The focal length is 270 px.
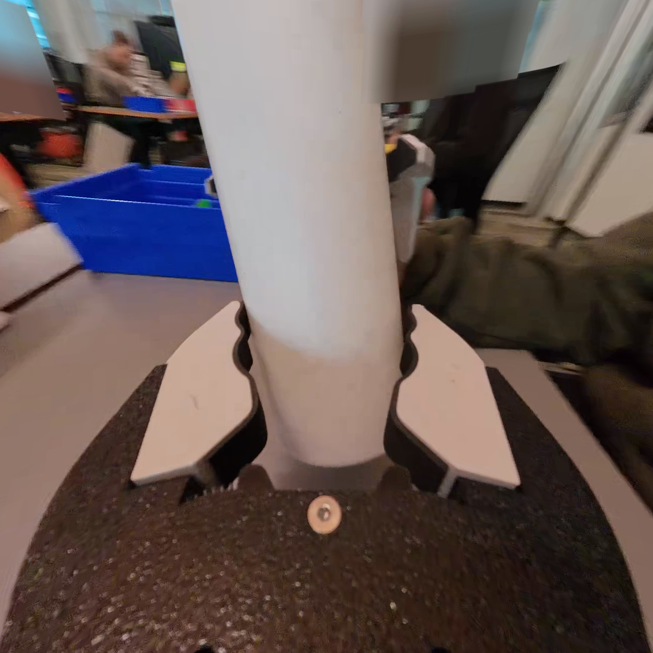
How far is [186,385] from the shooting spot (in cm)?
8.0

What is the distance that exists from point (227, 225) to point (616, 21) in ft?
15.01

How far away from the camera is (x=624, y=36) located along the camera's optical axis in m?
2.43

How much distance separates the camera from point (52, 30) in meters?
4.34

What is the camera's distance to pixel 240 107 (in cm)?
8.0

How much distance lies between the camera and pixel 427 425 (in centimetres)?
6.9

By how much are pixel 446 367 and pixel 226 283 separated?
1.148ft

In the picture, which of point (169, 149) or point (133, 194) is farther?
point (169, 149)

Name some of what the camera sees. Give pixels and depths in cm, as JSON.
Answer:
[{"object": "blue bin", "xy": [134, 230], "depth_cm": 33.3}, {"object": "white bottle", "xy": [303, 212], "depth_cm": 8.8}, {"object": "grey table", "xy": [106, 335], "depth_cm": 28.6}, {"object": "olive cloth", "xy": [530, 300], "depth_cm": 29.2}]

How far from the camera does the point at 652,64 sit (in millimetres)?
639

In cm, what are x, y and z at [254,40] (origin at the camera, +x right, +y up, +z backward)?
(-1.9, 7.6, -7.3)

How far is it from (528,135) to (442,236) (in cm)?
414.4

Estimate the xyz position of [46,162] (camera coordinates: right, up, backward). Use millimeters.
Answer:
(-3876, 2269, -3796)

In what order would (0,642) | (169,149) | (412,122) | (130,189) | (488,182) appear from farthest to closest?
1. (412,122)
2. (488,182)
3. (169,149)
4. (130,189)
5. (0,642)

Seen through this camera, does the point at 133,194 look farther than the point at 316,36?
Yes

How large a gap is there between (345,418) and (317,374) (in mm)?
23

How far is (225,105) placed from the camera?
0.265 ft

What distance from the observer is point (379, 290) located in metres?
0.10
